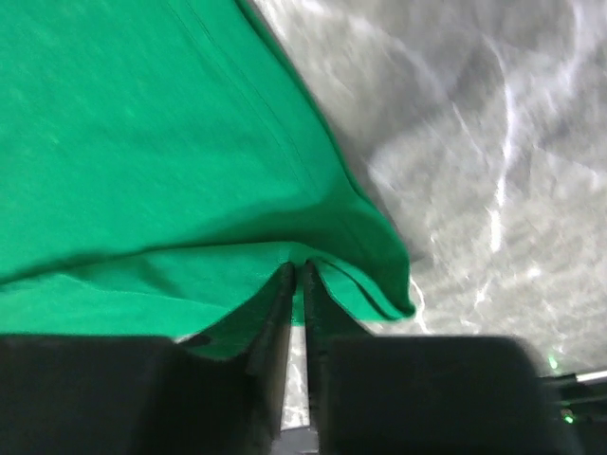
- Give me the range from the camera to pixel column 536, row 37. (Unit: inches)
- 4.1 inches
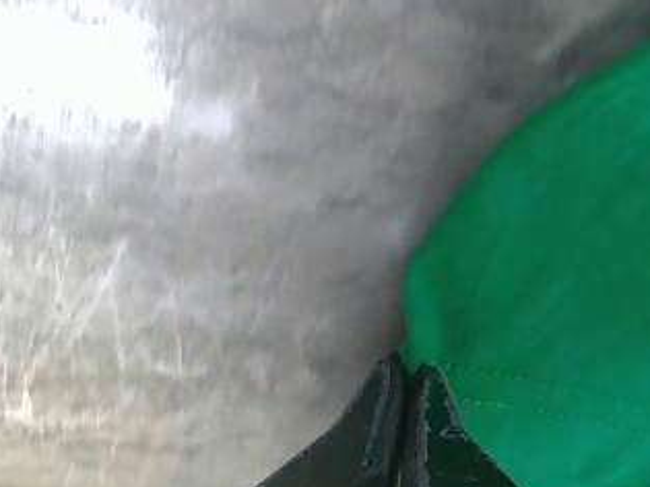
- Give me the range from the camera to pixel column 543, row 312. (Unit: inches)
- 6.0 inches
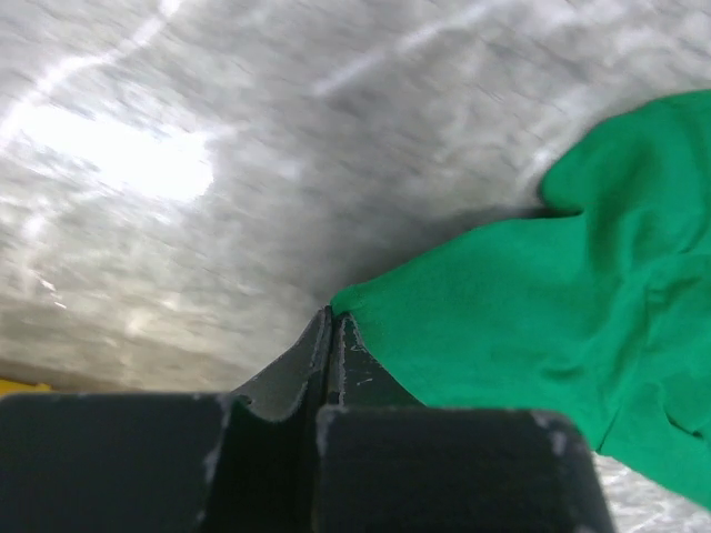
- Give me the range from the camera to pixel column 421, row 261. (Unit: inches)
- 6.4 inches
